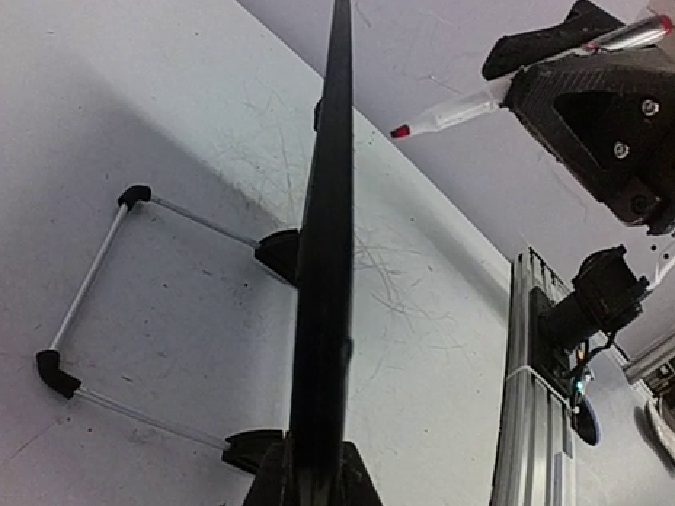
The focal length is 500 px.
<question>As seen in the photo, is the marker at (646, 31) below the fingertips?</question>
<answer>No.</answer>
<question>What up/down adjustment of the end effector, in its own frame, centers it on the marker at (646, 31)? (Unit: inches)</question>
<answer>Move 3.2 inches up.</answer>
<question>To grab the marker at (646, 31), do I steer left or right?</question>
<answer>Looks like right.</answer>
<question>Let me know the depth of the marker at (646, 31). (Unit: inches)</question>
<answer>About 6.4 inches from the camera.</answer>
